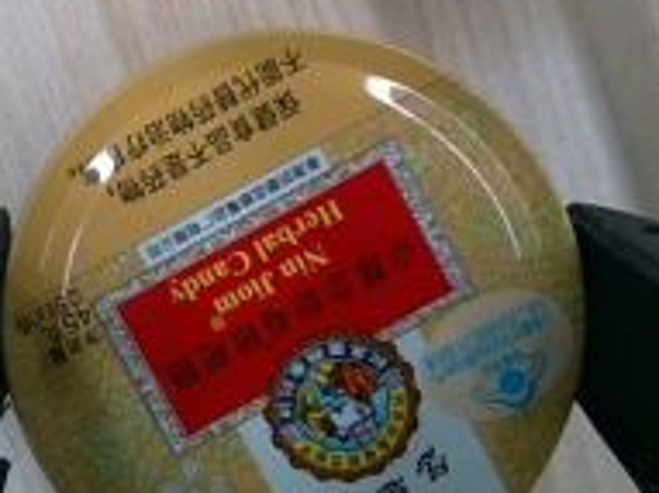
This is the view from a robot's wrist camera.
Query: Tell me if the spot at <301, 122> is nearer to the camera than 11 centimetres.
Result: yes
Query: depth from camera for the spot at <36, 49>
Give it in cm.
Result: 10.6 centimetres
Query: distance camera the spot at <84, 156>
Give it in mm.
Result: 78 millimetres
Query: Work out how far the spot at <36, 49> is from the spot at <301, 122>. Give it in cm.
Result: 5.1 centimetres
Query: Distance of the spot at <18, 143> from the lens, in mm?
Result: 106 millimetres
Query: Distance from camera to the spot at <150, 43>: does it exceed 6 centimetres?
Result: yes
